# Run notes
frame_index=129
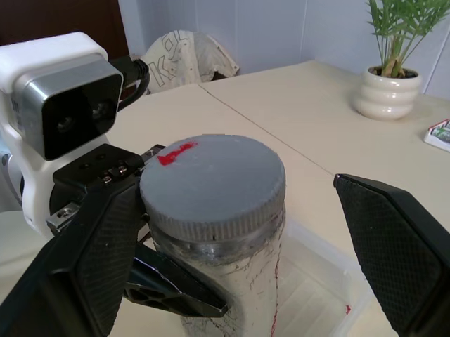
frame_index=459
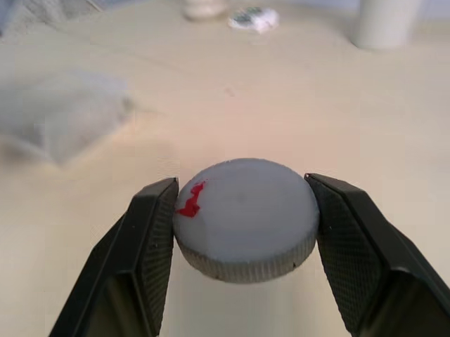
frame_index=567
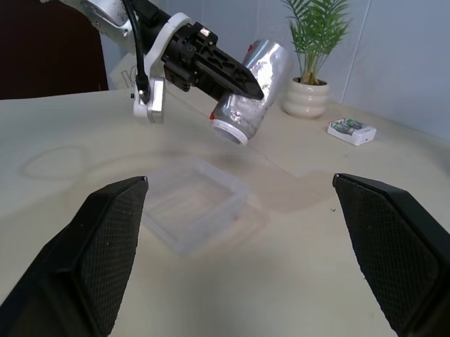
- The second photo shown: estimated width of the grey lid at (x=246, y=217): 4.4 centimeters.
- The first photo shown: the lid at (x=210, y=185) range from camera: 9.1 centimeters.
